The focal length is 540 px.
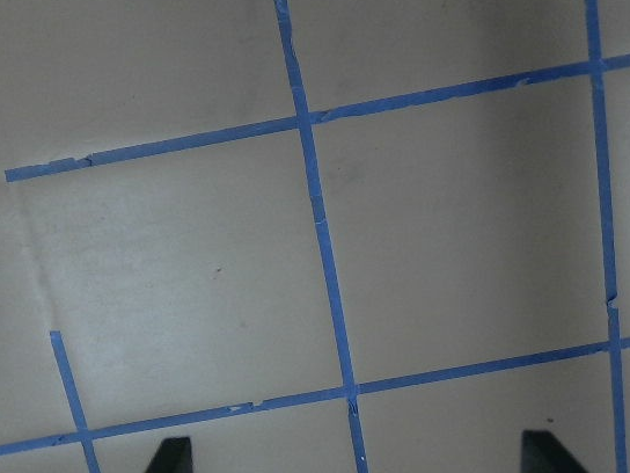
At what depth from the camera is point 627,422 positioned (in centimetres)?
48.7

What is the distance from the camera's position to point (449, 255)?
459 mm

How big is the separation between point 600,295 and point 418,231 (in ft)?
0.557

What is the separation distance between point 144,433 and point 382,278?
0.845ft

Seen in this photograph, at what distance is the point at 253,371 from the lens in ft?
1.559

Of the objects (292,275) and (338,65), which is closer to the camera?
(338,65)

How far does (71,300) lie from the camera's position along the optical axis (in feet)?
1.516

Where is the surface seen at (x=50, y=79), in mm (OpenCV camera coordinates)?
(-210, -125, 430)

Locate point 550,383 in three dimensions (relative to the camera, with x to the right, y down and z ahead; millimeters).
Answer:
(211, 131, 480)

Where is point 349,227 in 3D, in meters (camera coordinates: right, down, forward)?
(0.029, -0.007, 0.454)

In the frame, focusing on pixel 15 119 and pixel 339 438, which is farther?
pixel 339 438

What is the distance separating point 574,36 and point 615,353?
27.2 cm

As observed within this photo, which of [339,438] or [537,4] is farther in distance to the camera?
[339,438]

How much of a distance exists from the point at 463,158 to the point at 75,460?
0.439 metres

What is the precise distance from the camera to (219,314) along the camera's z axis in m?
0.466

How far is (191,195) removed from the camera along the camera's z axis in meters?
0.448

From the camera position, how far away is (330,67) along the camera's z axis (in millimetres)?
431

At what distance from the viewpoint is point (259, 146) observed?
1.449 ft

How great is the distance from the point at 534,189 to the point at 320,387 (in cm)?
25.1

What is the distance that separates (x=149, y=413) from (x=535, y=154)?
1.318ft

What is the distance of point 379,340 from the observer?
47.2 centimetres
